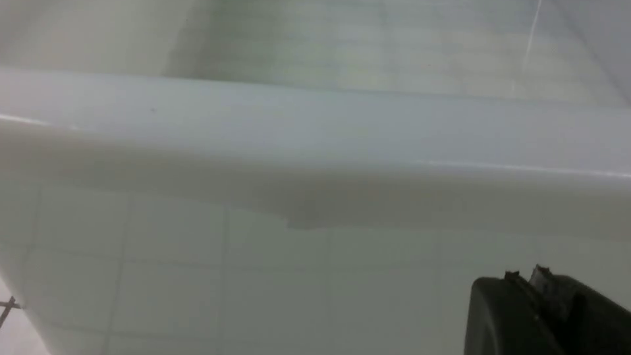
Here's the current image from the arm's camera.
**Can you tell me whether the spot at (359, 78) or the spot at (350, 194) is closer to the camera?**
the spot at (350, 194)

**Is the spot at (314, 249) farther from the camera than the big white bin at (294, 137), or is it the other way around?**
the spot at (314, 249)

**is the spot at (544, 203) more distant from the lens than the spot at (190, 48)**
no

